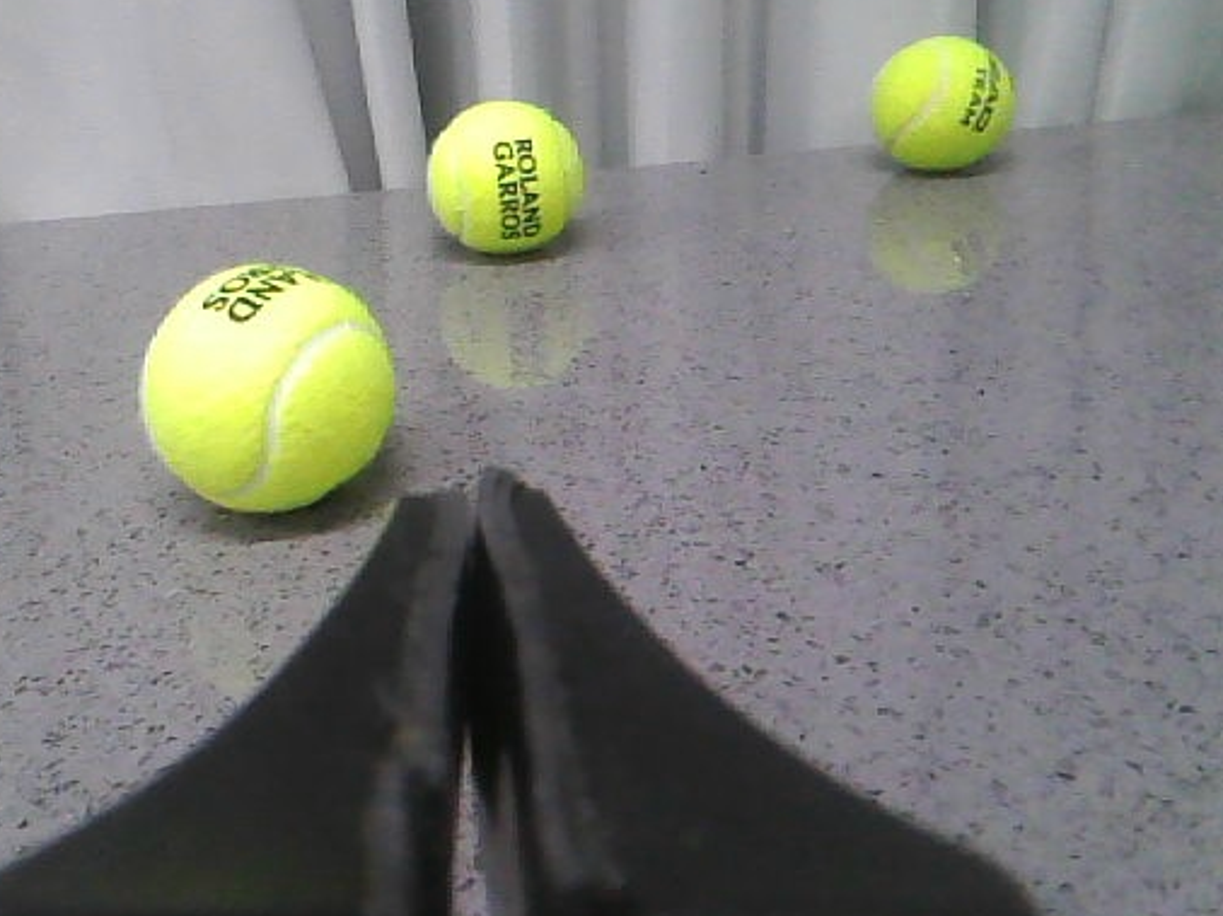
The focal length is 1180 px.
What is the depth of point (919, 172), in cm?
60.1
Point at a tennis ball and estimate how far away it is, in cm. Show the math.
Location: (264, 378)
Opposite edges: (141, 387), (392, 387)
Size in the image = 392 - 141 = 251 px
True size: about 6.7 cm
Depth = focal length * true size / size in the image = 1180 * 6.7 / 251 = 31.5 cm
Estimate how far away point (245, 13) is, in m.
0.626
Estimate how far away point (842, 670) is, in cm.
25.1
